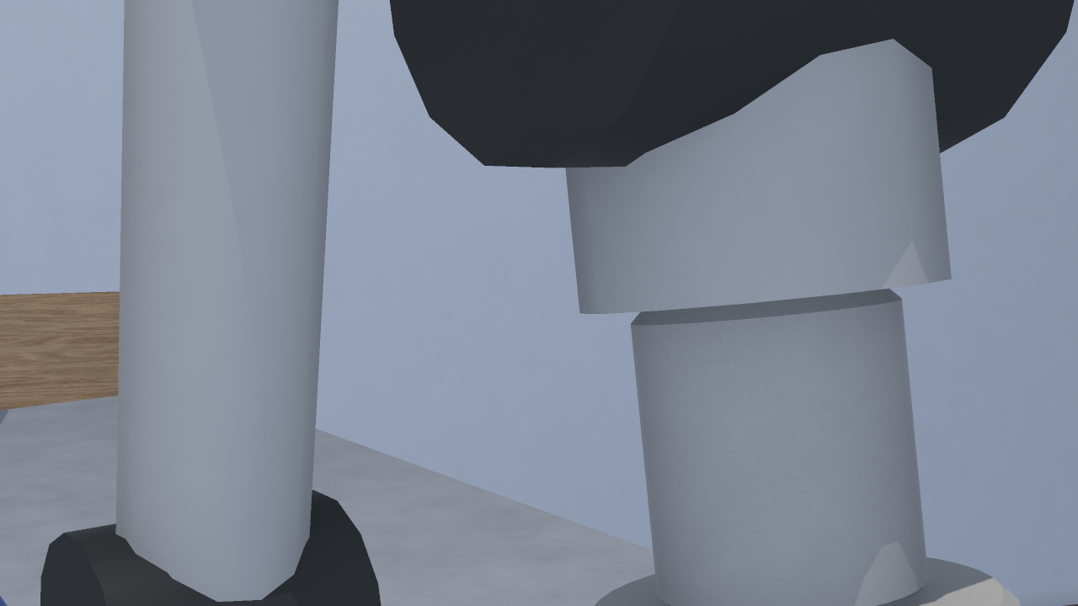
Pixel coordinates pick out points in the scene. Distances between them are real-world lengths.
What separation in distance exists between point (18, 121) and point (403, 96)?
2.253 feet

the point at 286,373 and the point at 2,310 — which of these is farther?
the point at 2,310

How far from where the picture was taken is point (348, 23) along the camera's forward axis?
8.211ft

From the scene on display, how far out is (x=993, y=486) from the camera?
3039mm

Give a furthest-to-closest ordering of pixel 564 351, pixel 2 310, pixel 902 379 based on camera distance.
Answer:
1. pixel 564 351
2. pixel 2 310
3. pixel 902 379

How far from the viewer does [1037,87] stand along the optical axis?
293.8 cm

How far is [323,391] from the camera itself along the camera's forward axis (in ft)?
8.46

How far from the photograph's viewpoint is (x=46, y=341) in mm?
2006

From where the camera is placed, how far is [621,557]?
3.733 feet

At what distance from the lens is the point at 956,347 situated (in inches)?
116.71

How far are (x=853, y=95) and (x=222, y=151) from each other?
0.830 ft

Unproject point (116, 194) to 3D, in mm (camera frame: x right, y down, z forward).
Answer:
(-759, -196, 2426)

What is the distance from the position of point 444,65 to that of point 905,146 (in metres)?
0.08

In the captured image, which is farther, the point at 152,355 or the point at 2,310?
the point at 2,310

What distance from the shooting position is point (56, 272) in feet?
7.92

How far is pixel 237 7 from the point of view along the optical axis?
0.42 meters

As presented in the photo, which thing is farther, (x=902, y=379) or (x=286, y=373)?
(x=286, y=373)

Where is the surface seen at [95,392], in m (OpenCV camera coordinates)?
(-0.669, 0.135, 2.035)

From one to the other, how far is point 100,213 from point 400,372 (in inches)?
24.71

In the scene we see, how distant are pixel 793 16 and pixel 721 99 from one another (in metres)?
0.02

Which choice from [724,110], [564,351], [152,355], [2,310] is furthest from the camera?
[564,351]

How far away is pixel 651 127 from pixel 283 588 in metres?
0.31

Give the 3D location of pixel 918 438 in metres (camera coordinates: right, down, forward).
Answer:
(0.834, 0.299, 2.967)
